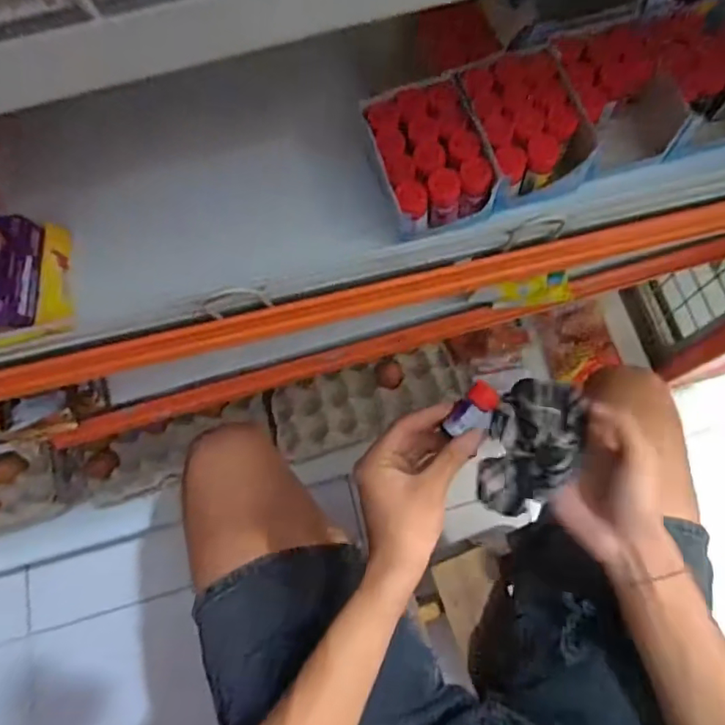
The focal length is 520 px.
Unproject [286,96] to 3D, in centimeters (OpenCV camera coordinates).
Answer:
(-7.9, -28.4, 53.9)

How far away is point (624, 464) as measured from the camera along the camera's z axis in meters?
0.402

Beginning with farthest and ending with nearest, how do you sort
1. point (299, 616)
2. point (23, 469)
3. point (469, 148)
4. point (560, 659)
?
1. point (23, 469)
2. point (299, 616)
3. point (560, 659)
4. point (469, 148)

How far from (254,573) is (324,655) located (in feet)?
0.374

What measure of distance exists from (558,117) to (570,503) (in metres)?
0.310

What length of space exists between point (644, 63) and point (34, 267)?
0.492 meters

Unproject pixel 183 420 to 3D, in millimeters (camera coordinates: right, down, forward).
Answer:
(-291, 92, 876)

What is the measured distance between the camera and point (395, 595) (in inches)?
15.51

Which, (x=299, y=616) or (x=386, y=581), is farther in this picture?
(x=299, y=616)

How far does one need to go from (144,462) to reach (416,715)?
588 millimetres

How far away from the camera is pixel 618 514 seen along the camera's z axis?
404 mm

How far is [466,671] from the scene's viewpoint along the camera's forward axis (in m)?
0.527

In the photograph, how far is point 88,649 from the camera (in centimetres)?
95.2

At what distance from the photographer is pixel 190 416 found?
87.2cm

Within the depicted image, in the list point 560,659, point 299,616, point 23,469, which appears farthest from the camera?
point 23,469

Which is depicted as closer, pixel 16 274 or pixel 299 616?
pixel 16 274

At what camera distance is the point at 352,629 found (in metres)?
0.387

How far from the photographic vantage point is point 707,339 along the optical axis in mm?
758

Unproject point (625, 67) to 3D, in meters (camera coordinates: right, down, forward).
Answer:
(0.204, -0.229, 0.373)

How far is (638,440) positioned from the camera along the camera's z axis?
395 mm

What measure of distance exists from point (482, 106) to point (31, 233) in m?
0.355

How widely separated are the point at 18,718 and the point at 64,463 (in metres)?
0.447

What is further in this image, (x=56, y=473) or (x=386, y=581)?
(x=56, y=473)
